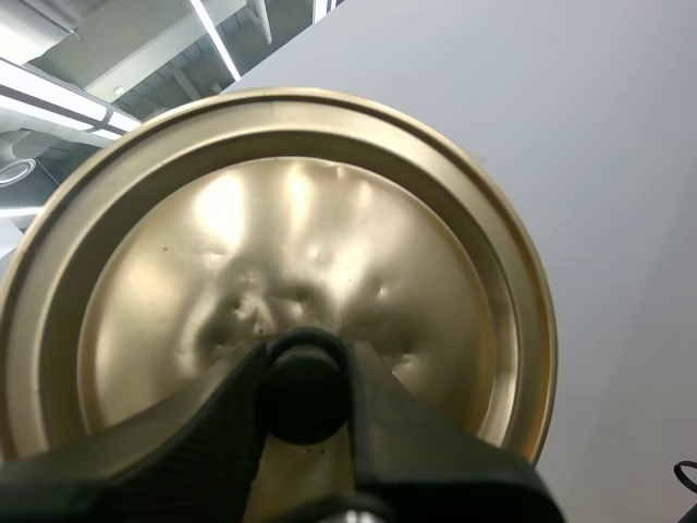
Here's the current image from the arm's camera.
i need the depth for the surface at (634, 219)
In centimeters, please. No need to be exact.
48 cm or so.
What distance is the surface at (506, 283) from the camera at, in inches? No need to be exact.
Approximately 7 in.
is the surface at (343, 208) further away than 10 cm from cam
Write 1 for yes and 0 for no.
1
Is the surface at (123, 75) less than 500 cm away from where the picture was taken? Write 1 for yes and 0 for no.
1
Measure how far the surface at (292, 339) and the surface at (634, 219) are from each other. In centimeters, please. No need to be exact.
49 cm
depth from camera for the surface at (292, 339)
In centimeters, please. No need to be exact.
It's 13 cm away.
